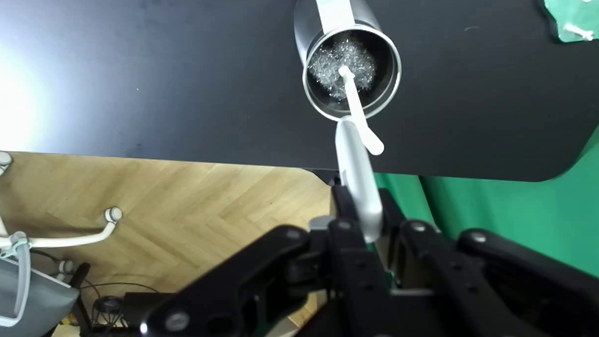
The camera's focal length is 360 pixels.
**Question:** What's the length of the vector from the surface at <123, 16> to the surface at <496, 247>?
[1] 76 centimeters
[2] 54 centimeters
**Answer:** [2]

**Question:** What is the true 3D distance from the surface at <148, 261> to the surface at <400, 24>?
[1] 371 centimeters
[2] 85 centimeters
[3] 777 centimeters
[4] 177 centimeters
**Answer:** [4]

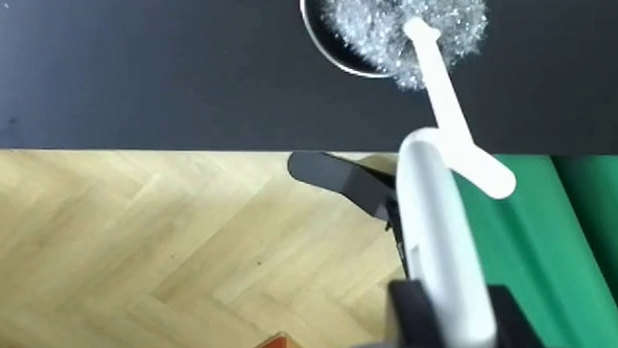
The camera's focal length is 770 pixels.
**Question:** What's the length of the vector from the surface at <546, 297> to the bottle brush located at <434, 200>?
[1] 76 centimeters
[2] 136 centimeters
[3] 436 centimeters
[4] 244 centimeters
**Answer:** [1]

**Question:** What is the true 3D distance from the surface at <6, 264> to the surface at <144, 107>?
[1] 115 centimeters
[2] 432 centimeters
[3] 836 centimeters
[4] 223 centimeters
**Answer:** [1]

